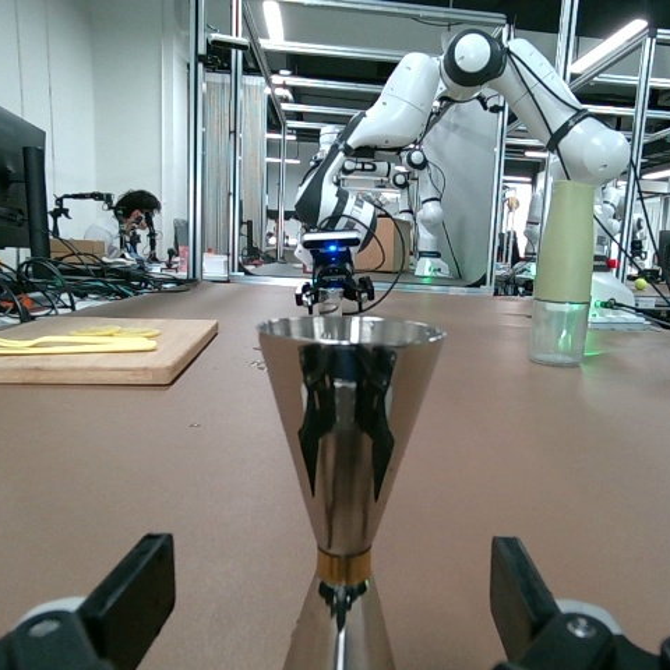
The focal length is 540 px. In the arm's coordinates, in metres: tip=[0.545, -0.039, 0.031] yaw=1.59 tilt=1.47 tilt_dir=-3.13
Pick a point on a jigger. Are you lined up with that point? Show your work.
Jigger: at (351, 376)
Where the gripper would land, going straight down: below the image
Error right in the image: about 0.004 m
Error up in the image: about -0.029 m, ignoring height (the point only appears above the landing spot because of the viewpoint)
Image right, in the arm's axes = (cos(yaw), sin(yaw)) = (cos(1.59), sin(1.59)) = (-0.019, 1.000)
Image up, in the arm's axes = (-sin(yaw), cos(yaw)) = (-1.000, -0.019)
Move = error right * image right + error up * image up = 0.004 * (-0.019, 1.000) + (-0.029) * (-1.000, -0.019) = (0.029, 0.005) m
Target = tip + move = (0.545, -0.039) + (0.029, 0.005) = (0.574, -0.034) m
Length of the move = sqrt(0.029^2 + 0.005^2) = 0.029 m
Lined up (within 0.02 m)? 0.029 >= 0.02, so no
